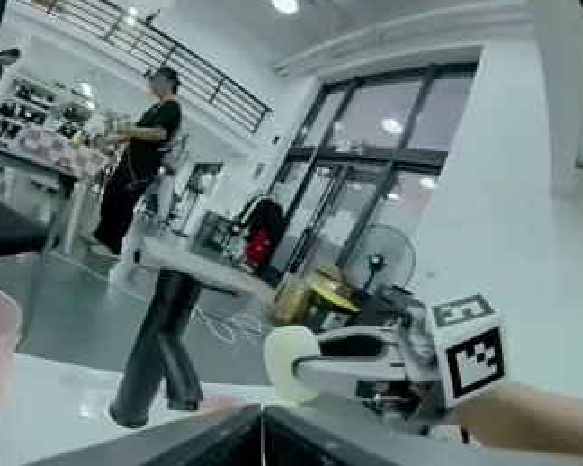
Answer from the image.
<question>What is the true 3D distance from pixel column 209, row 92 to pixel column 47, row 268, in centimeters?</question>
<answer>roughly 544.3 centimeters</answer>
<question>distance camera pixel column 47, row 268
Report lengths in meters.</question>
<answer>roughly 1.283 meters</answer>
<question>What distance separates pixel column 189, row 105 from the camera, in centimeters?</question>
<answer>roughly 539.2 centimeters</answer>
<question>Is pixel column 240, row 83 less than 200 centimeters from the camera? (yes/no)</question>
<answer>no</answer>
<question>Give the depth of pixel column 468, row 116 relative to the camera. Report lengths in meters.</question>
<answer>roughly 3.052 meters</answer>
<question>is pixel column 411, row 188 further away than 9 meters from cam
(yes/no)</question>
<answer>no</answer>
